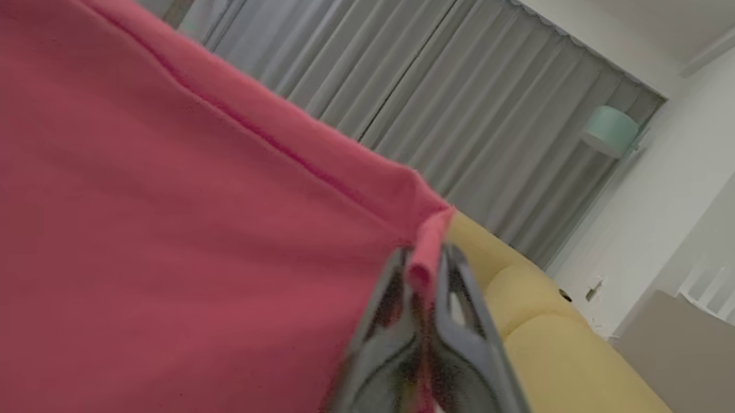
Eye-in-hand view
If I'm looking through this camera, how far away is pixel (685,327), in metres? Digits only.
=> 1.278
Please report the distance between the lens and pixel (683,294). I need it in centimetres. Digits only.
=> 150.6
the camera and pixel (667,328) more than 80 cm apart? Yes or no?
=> Yes.
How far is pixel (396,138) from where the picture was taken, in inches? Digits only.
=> 149.5
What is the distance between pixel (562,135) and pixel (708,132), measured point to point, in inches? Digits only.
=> 59.4
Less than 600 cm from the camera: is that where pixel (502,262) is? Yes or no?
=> Yes.
